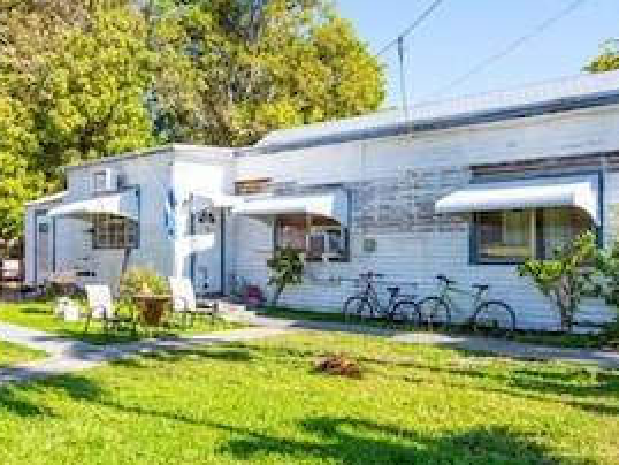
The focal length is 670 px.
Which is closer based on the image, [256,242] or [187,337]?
[187,337]

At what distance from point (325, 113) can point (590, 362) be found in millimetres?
23192

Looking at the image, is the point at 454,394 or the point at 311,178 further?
the point at 311,178

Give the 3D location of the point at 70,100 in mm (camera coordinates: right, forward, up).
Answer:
(-8581, 23039, 4720)

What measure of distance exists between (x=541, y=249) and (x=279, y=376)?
6811 millimetres

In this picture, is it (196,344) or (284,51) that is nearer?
(196,344)

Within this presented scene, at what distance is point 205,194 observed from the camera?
55.2 ft

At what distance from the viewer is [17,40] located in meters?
24.0

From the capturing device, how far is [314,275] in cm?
1648

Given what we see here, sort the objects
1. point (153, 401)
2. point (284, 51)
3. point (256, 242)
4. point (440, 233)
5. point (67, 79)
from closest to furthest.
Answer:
1. point (153, 401)
2. point (440, 233)
3. point (256, 242)
4. point (67, 79)
5. point (284, 51)

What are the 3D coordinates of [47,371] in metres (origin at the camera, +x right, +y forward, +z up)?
(-3.65, 8.83, -1.92)

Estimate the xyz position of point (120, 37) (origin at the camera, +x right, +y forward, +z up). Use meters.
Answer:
(-7.00, 24.03, 7.14)

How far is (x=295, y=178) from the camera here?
661 inches

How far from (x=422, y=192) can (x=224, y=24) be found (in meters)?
20.9

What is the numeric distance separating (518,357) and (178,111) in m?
22.8

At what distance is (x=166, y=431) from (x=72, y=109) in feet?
63.4

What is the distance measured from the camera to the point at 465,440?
6.21 meters

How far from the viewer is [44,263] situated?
849 inches

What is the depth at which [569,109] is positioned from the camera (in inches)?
496

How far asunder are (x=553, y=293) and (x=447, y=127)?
12.8ft

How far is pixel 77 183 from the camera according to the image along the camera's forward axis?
66.3 ft

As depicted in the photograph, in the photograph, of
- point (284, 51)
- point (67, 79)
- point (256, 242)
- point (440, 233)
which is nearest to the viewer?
point (440, 233)

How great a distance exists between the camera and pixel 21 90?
23.7 m
